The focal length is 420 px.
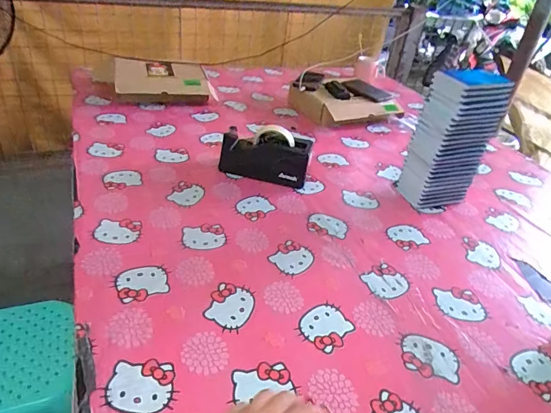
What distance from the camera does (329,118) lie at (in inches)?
48.10

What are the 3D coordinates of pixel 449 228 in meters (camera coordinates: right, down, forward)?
(0.372, 0.048, 0.898)

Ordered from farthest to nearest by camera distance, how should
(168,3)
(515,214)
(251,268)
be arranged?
(168,3) > (515,214) > (251,268)

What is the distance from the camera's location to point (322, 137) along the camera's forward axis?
1.199m

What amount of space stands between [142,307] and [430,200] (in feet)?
2.121

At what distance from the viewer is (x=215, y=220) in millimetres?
815

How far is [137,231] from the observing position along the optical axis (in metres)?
0.770

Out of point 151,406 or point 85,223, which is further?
point 85,223

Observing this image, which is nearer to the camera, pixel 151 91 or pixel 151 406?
pixel 151 406

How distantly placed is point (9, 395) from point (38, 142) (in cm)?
125.8

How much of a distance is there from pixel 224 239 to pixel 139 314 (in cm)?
22.0

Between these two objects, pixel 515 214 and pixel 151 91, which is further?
pixel 151 91

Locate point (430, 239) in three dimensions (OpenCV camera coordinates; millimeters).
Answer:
(319, 67, 860)

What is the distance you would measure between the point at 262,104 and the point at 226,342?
962mm

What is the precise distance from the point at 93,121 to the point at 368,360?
96.7 cm

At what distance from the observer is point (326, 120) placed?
122.1 cm

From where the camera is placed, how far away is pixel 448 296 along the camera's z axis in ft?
2.353

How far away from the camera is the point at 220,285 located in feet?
2.213

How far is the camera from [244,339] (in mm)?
596

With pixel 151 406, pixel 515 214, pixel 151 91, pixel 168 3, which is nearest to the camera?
pixel 151 406

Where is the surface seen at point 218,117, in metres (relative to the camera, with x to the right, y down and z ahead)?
(-0.164, -0.257, 1.214)

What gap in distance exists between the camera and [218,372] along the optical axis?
54.9 centimetres

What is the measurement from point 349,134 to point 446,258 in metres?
0.541
